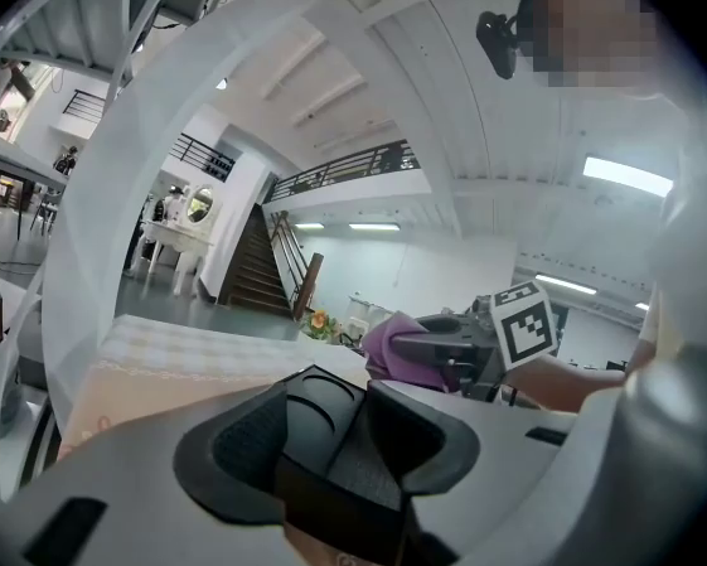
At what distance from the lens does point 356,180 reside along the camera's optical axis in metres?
3.24

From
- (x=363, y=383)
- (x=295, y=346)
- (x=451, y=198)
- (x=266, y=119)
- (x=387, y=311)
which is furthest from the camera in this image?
(x=266, y=119)

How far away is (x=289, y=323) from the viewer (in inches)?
110.64

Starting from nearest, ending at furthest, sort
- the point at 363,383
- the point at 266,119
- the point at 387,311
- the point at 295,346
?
1. the point at 363,383
2. the point at 295,346
3. the point at 387,311
4. the point at 266,119

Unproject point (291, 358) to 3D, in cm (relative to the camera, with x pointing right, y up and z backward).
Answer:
(-16.8, -21.1, -48.7)

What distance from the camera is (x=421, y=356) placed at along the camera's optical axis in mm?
222

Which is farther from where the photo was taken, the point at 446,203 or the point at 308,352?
the point at 446,203

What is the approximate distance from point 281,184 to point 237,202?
340.2cm

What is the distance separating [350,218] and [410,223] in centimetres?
134.9

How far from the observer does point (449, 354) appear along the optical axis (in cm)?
20.2

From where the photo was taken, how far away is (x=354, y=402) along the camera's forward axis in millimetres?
242

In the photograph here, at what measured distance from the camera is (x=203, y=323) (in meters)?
1.50

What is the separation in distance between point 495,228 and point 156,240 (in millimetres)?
4896

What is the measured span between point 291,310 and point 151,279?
227.7 centimetres

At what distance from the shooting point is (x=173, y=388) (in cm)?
18.0

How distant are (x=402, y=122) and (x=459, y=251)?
234.8 cm

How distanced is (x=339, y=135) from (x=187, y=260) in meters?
5.05

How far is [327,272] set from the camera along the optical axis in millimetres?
4543

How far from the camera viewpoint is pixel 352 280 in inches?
162.98

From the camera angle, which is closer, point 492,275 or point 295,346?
point 295,346

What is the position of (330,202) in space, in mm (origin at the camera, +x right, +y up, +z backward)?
(-416, 1572, -3533)

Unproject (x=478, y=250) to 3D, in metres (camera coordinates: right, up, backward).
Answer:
(2.108, 0.556, -2.973)

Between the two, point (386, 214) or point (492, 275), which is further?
point (386, 214)
